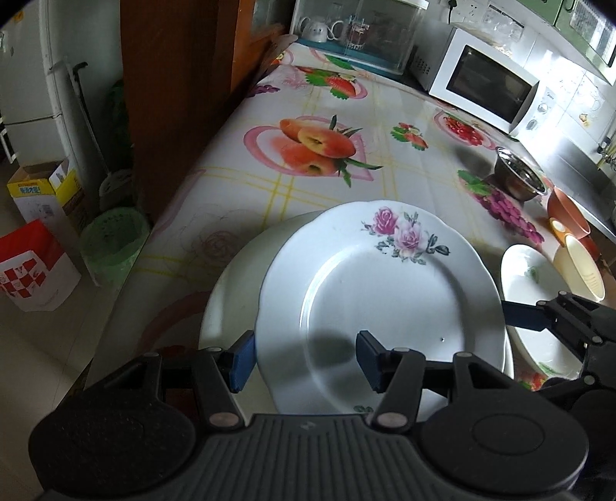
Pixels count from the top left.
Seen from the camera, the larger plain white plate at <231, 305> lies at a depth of 166 millimetres.
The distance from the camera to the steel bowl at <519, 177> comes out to 367 millimetres.
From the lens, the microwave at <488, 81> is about 571 millimetres away.
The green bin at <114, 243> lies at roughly 862 millimetres from the camera.
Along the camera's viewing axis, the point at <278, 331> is 143 millimetres out.
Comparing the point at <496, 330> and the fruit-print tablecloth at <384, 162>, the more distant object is the fruit-print tablecloth at <384, 162>.
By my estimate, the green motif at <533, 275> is 283 millimetres from the camera.
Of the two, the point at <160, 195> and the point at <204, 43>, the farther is the point at <160, 195>.
